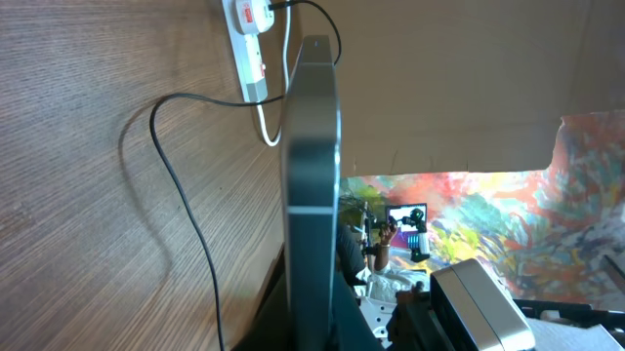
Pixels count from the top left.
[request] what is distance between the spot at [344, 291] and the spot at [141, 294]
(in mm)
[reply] 275 millimeters
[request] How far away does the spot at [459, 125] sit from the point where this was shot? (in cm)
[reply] 84 centimeters
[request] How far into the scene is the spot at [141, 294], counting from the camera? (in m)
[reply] 0.29 meters
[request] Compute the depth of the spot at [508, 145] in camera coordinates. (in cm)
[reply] 86 centimeters
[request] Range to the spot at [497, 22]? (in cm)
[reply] 71 centimeters
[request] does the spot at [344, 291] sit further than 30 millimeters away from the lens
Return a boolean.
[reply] True
